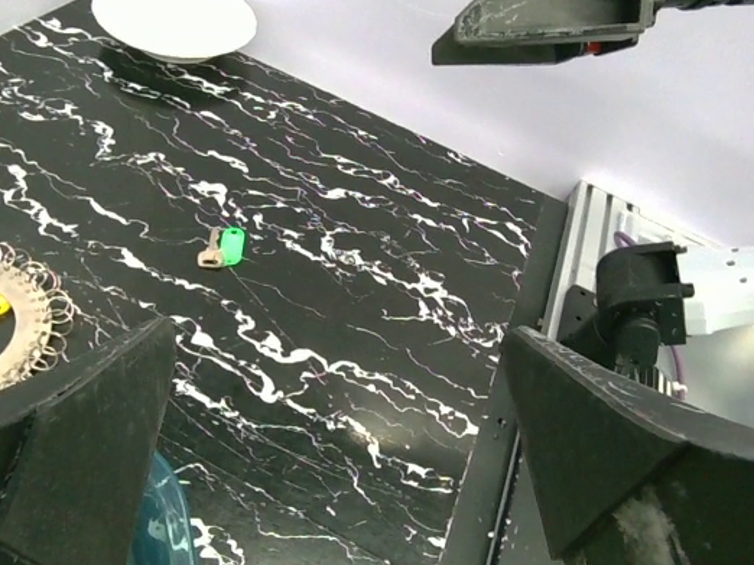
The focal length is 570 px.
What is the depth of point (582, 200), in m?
0.762
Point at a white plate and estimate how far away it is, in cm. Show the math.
Location: (181, 18)
Endpoints: (93, 10), (256, 25)
Size in the image = √((256 − 93)² + (25 − 10)²) = 164 px
Actual size ≈ 20.6 cm
Distance = focal length × actual size / size in the image = 570 × 20.6 / 164 = 71.6 cm
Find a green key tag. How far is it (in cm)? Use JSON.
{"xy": [233, 237], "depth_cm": 57.2}
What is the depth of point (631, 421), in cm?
8.3
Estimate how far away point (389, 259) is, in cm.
61.0
